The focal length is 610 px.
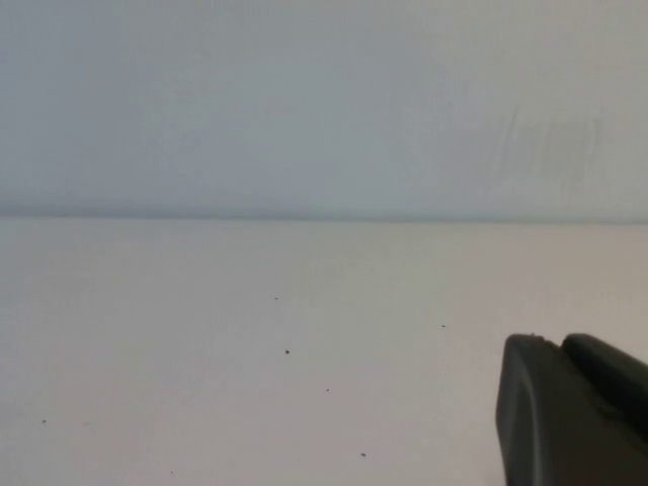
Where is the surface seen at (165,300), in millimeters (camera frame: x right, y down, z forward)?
(-138, 44, 548)

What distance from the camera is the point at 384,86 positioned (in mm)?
655

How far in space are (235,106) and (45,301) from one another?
276 millimetres

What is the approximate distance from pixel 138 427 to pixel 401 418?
16.7cm

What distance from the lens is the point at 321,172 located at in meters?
0.698

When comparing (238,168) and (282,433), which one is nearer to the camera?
(282,433)

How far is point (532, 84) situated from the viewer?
2.167ft

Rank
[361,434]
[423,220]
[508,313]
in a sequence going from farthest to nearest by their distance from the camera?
1. [423,220]
2. [508,313]
3. [361,434]

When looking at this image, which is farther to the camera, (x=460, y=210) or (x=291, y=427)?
(x=460, y=210)

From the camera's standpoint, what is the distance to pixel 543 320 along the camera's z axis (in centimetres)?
51.8

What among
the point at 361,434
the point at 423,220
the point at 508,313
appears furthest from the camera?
the point at 423,220

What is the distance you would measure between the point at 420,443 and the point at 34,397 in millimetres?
256

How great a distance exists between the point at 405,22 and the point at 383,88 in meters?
0.068

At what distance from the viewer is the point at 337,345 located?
47.9 centimetres

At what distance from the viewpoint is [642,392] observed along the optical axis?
8.9 centimetres

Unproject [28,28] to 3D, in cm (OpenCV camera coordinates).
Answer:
(-29.3, -22.4, 62.0)

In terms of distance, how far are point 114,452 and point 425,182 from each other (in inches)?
18.26

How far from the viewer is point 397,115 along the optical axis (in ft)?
2.199

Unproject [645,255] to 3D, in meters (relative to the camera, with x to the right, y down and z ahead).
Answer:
(0.341, 0.005, 0.646)

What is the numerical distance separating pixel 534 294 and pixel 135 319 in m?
0.355

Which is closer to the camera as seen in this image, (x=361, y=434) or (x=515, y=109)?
(x=361, y=434)

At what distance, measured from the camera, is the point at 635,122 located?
0.685m

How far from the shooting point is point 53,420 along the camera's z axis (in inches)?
15.38
